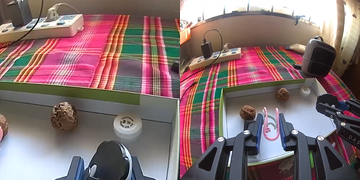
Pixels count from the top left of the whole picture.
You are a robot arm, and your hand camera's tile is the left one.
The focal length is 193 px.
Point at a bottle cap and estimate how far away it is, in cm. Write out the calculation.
Location: (127, 124)
Edges: (113, 127), (142, 128)
Size in the image = √((142 - 113)² + (128 - 127)²) = 29 px
True size ≈ 2.7 cm
Depth = focal length × true size / size in the image = 193 × 2.7 / 29 = 18.0 cm
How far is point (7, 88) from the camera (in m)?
0.228
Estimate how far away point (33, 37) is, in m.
0.393
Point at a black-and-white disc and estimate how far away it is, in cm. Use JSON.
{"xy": [109, 176], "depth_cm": 9.9}
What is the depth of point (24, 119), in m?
0.222
